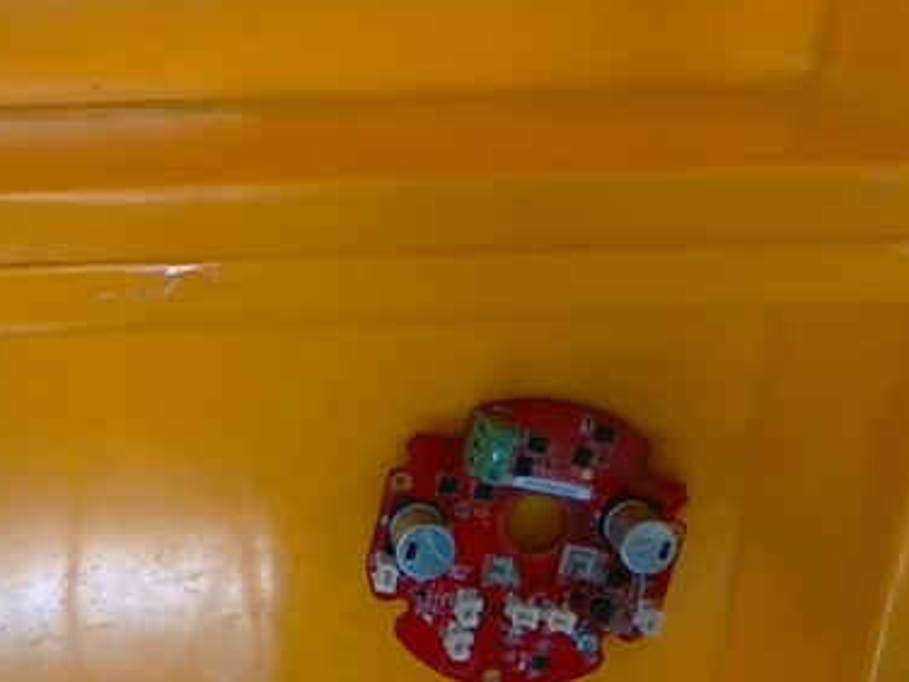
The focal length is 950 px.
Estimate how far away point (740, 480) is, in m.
0.280
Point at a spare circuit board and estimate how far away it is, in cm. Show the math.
Location: (530, 542)
Edge pixels: (381, 509), (670, 580)
Apparent span = √((670 - 381)² + (580 - 509)²) = 298 px
Real span ≈ 8.9 cm
Distance from the camera = focal length · real span / apparent span = 950 · 8.9 / 298 = 28.4 cm
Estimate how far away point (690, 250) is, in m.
0.186
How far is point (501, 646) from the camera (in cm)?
28.2
